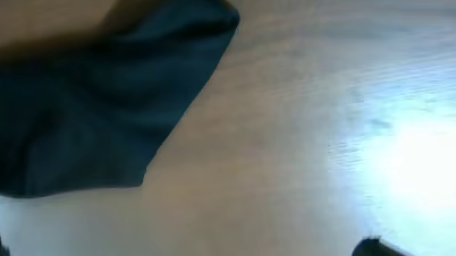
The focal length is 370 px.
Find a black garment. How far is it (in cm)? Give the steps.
Position in the image: (50, 124)
Edges: (9, 63), (57, 192)
Span in the image = sqrt((57 - 9)^2 + (192 - 63)^2) = 138 px
Physical span ≈ 9.5 cm
Distance = focal length * physical span / span in the image = 370 * 9.5 / 138 = 25.5 cm
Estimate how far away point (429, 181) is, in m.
0.244
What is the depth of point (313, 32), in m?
0.213
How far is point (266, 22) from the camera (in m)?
0.213
